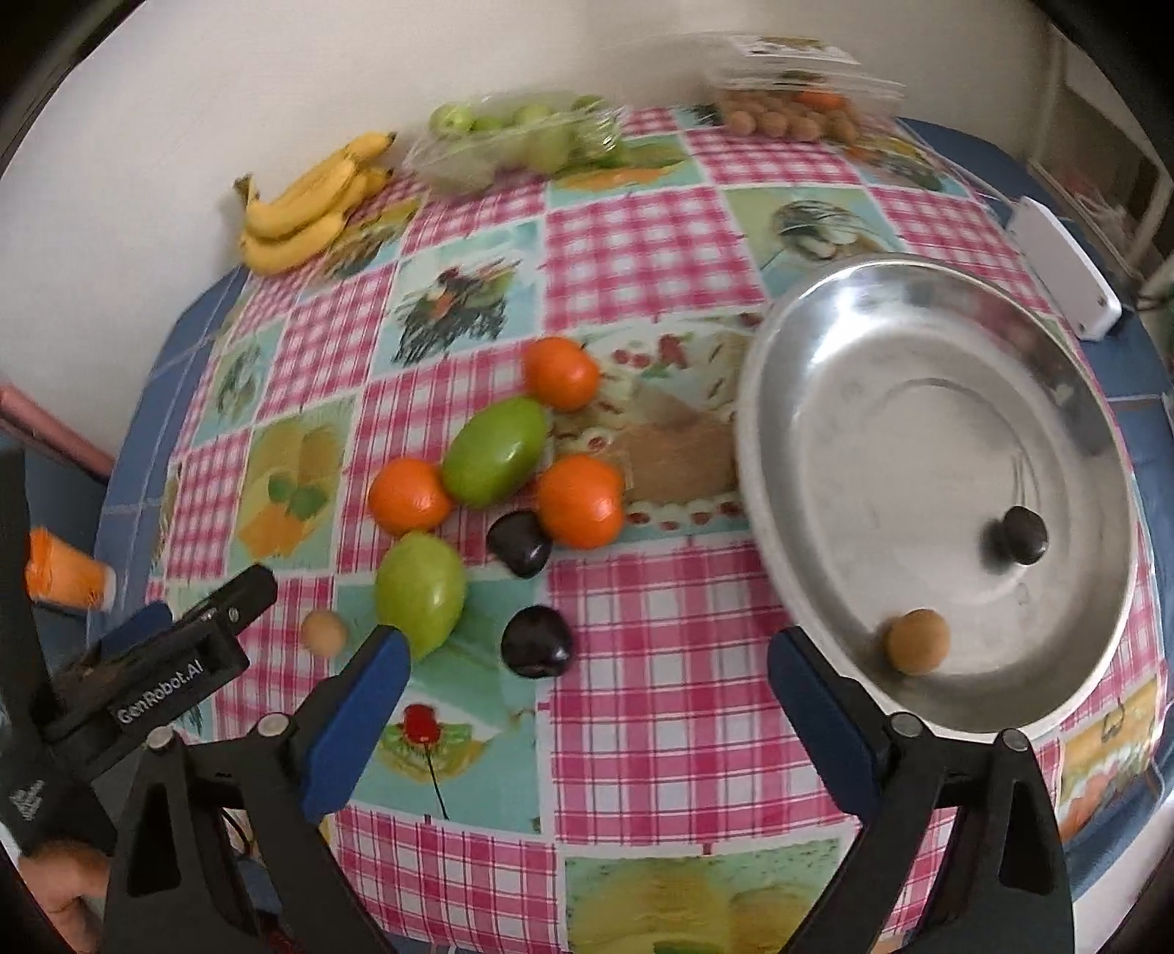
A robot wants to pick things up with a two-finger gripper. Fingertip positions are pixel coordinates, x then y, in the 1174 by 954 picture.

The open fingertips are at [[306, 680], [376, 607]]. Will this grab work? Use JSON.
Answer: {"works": true}

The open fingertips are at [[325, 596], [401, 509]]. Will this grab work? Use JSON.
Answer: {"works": false, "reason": "misses"}

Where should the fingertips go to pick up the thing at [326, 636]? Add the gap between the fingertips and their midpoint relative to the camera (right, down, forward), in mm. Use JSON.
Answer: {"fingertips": [[330, 679], [338, 590]], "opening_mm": 46, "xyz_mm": [-127, 66, 196]}

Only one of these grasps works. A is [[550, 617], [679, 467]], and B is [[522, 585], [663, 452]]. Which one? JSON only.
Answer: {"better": "B", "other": "blocked"}

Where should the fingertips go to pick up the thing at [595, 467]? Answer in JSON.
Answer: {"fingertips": [[533, 554], [644, 473]]}

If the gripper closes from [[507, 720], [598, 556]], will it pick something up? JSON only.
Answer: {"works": false, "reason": "blocked"}

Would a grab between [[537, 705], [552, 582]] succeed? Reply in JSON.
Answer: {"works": true}

